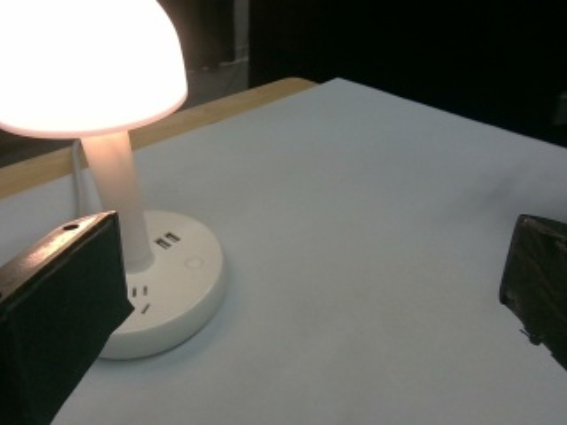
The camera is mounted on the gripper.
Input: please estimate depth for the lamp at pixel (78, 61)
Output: 15.3 cm.
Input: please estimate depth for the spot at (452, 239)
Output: 33.6 cm.
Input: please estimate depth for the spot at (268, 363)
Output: 23.3 cm.
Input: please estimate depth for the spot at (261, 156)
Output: 43.3 cm.
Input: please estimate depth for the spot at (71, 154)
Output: 42.0 cm.
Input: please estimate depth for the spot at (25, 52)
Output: 14.8 cm.
